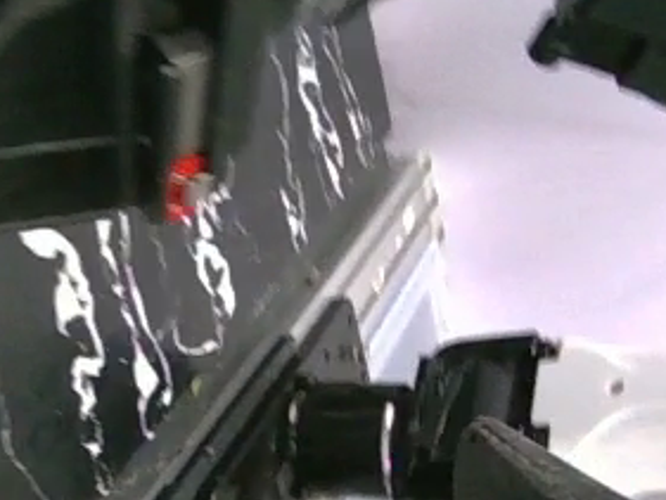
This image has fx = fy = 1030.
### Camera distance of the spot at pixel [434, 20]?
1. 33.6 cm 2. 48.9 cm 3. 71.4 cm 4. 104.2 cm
3. 71.4 cm

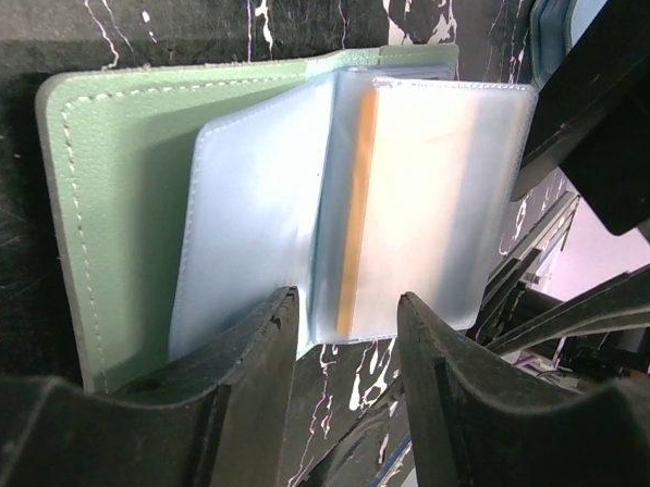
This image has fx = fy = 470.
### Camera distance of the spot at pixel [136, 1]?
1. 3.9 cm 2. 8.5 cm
2. 8.5 cm

